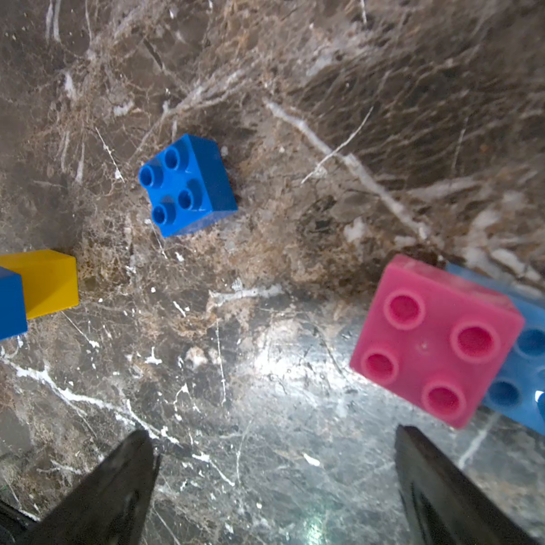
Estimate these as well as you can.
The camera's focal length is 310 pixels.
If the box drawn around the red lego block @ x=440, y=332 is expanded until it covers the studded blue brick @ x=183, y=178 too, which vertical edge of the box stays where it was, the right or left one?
right

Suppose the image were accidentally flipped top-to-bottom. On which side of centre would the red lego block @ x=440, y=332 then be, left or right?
right

